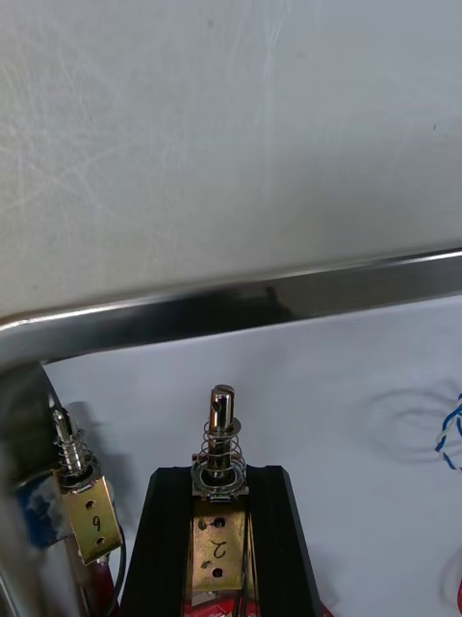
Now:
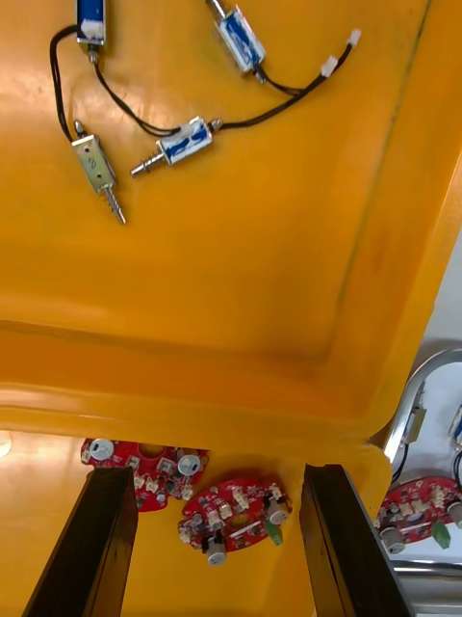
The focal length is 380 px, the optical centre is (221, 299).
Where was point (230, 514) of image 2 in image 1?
out of view
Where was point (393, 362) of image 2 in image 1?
out of view
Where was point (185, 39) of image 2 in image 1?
out of view
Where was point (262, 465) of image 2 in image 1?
out of view
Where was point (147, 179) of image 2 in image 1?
out of view
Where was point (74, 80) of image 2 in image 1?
out of view
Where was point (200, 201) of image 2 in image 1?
out of view
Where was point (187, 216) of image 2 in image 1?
out of view
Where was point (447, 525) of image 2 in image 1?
out of view
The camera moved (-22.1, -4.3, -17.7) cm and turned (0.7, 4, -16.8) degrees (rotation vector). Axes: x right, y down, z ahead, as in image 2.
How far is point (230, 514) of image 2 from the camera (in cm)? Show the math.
In image 1: out of view, so can't triangulate
Depth ≈ 29.5 cm
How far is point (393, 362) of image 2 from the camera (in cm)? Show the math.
In image 1: out of view, so can't triangulate
Depth ≈ 21.3 cm
